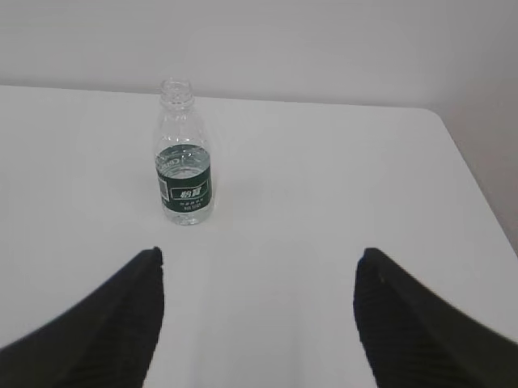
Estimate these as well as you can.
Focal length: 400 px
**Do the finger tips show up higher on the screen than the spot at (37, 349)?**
yes

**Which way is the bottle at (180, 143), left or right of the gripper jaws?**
left

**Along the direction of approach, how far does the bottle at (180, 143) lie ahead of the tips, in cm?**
28.7 centimeters

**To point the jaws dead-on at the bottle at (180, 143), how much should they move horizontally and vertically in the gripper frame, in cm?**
7.3 centimeters to the left, 6.2 centimeters down

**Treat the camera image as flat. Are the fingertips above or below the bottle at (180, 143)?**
below

